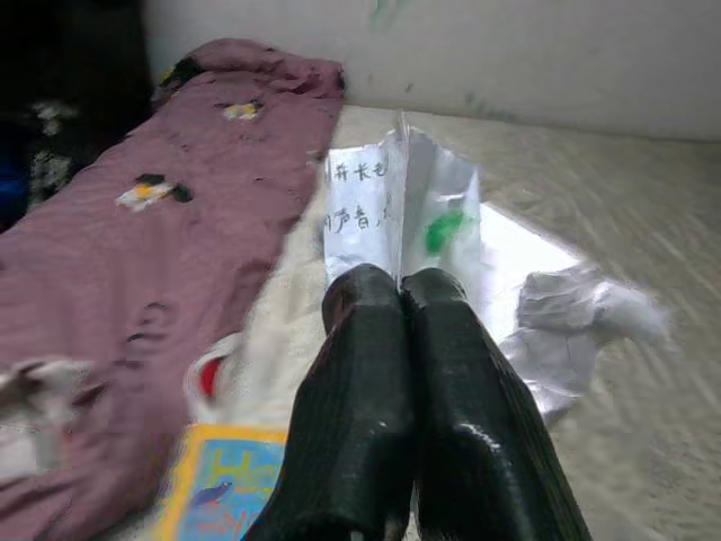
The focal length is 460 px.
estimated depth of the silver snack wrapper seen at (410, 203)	118mm
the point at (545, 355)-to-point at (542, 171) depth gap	1003mm
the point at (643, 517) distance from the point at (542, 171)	849mm
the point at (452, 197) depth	127mm
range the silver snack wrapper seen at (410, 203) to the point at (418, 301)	35mm
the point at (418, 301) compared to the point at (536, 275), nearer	the point at (418, 301)
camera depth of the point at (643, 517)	447mm
